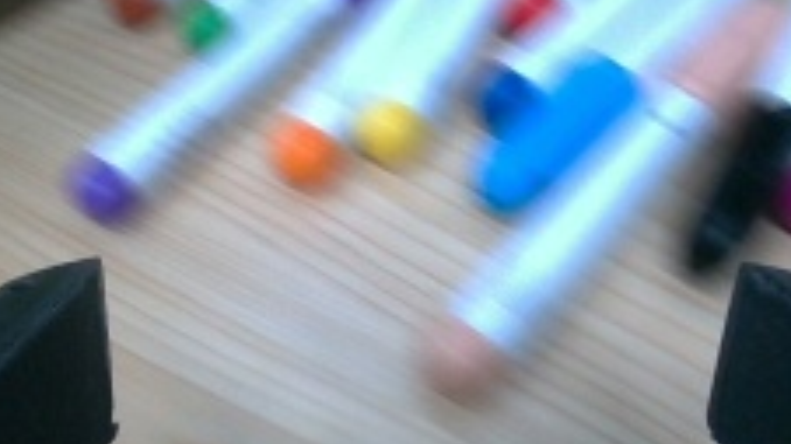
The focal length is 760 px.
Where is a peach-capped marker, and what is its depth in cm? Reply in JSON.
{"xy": [544, 260], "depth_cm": 14.9}
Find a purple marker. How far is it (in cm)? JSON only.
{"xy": [127, 159], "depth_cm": 17.2}
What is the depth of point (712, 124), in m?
0.171
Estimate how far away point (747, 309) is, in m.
0.084
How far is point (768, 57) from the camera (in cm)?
18.2
